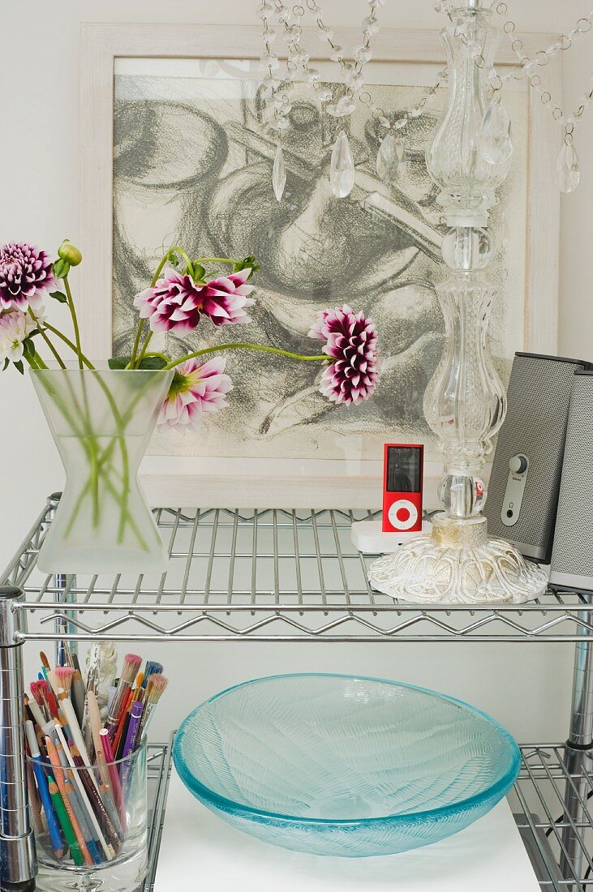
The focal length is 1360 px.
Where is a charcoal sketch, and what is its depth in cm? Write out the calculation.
Location: (298, 250)
Edge pixels: (116, 79), (430, 375)
Size in the image = √((430 - 116)² + (375 - 79)²) = 432 px
True size ≈ 47.7 cm
Distance = focal length × true size / size in the image = 1360 × 47.7 / 432 = 150.2 cm
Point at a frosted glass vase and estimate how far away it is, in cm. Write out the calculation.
Location: (100, 469)
Edge pixels: (100, 370), (102, 570)
Size in the image = √((102 - 100)² + (570 - 370)²) = 200 px
True size ≈ 18.5 cm
Distance = focal length × true size / size in the image = 1360 × 18.5 / 200 = 125.8 cm
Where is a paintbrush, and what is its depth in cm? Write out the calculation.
Location: (122, 690)
Edge pixels: (111, 738), (135, 653)
Size in the image = √((135 - 111)² + (738 - 653)²) = 88 px
True size ≈ 8.2 cm
Distance = focal length × true size / size in the image = 1360 × 8.2 / 88 = 126.7 cm
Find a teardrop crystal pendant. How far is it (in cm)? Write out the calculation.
Location: (341, 167)
Edge pixels: (341, 130), (341, 197)
Size in the image = 197 - 130 = 67 px
True size ≈ 6.0 cm
Distance = focal length × true size / size in the image = 1360 × 6.0 / 67 = 121.8 cm
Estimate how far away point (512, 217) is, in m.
1.51
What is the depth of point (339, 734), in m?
1.44
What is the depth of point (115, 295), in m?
1.50
